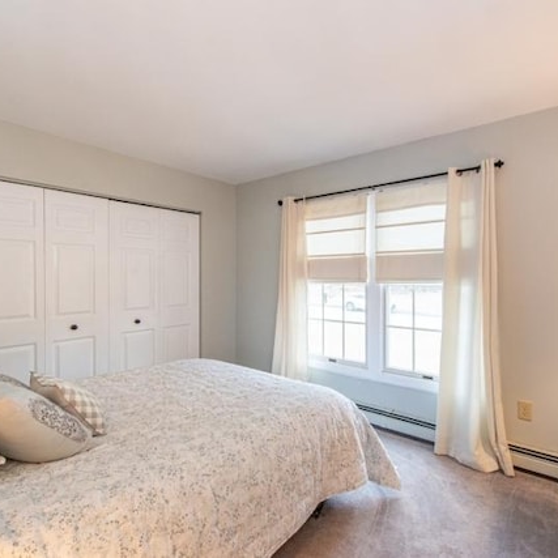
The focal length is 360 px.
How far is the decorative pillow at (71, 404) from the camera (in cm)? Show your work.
Edge pixels: (30, 373), (105, 429)
Real size ≈ 38.1 cm
Size in pixels = √((105 - 30)² + (429 - 373)²) = 94 px
Distance from the camera = focal length · real size / size in pixels = 360 · 38.1 / 94 = 145.9 cm
